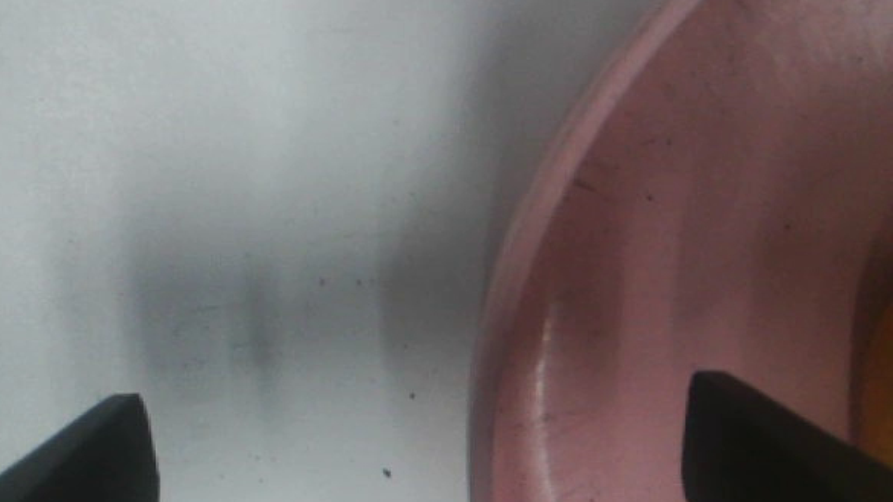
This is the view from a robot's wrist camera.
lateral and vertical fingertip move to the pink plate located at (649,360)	0.043 m to the right, then 0.003 m up.
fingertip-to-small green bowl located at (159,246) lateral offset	Not in the image.
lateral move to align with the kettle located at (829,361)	Not in view.
